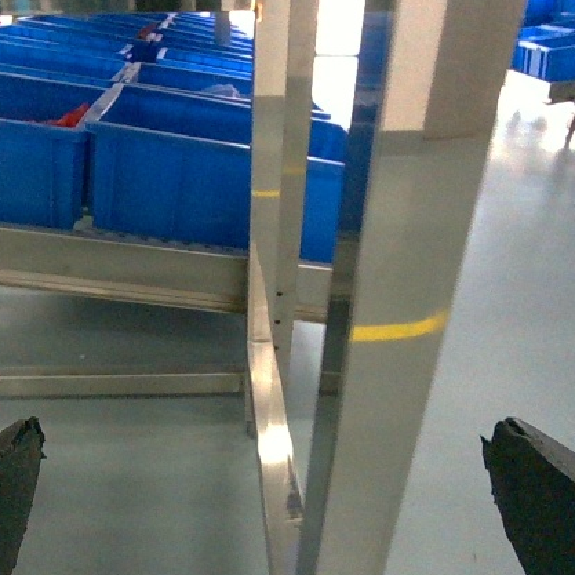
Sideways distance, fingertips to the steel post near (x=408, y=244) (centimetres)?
5.7 centimetres to the right.
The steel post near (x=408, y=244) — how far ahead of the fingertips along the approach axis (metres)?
0.096 metres.
